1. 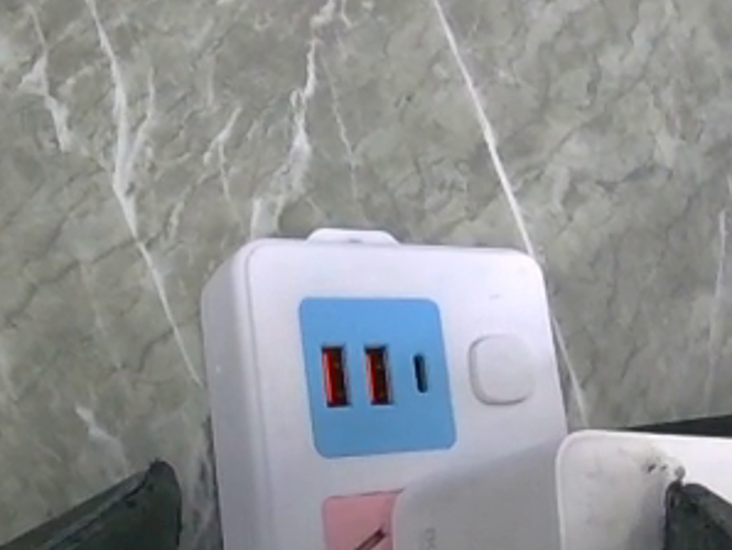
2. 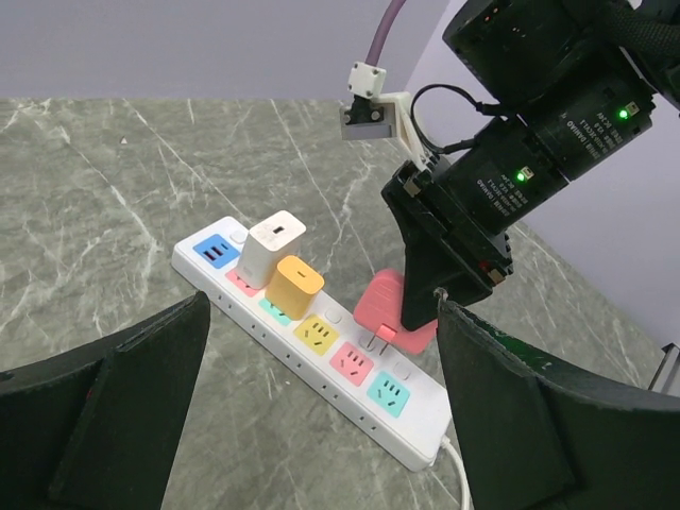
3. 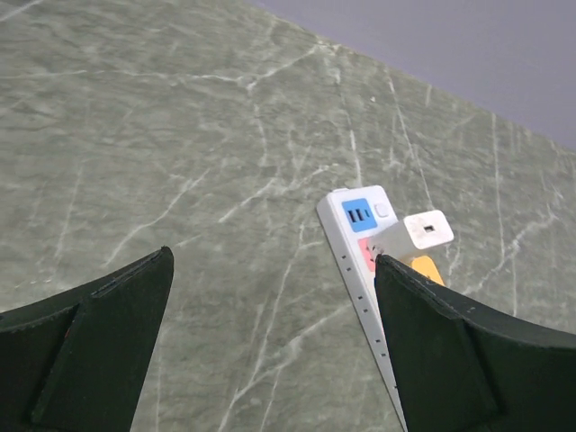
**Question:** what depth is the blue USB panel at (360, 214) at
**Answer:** The blue USB panel at (360, 214) sits about 365 millimeters away.

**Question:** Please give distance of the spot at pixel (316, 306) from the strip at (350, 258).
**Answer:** I'd say 56 millimeters.

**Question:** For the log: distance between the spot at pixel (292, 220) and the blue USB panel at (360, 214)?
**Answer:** Best guess: 70 millimeters.

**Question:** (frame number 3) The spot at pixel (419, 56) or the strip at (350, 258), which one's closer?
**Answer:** The closer one is the strip at (350, 258).

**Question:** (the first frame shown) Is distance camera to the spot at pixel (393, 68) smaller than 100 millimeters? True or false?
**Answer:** False.

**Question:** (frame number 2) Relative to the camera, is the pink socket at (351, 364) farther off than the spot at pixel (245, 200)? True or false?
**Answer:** False.

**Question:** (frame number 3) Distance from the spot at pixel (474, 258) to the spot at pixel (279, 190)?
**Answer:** ~277 millimeters

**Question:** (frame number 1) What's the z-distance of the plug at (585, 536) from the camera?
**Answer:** I'd estimate 139 millimeters.

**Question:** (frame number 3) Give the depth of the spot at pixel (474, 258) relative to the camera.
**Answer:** Looks like 454 millimeters.

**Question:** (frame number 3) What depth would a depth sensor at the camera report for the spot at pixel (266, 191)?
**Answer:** It's 365 millimeters away.

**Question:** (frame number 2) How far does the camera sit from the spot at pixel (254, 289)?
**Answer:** The camera is 390 millimeters from the spot at pixel (254, 289).

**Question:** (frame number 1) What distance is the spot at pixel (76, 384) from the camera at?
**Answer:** Depth: 210 millimeters.

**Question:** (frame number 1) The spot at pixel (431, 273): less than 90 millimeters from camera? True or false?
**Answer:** False.

